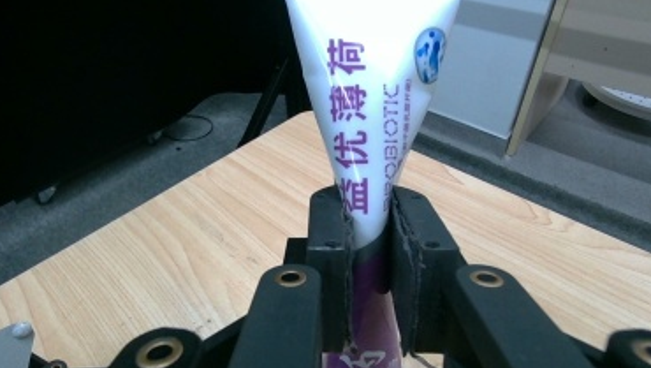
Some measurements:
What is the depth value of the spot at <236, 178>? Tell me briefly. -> It's 15.1 in away.
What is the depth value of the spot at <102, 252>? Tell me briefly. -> It's 12.5 in away.
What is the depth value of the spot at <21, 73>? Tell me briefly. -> It's 41.1 in away.
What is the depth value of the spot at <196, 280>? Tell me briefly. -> It's 11.5 in away.
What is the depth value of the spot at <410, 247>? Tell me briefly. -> It's 3.2 in away.
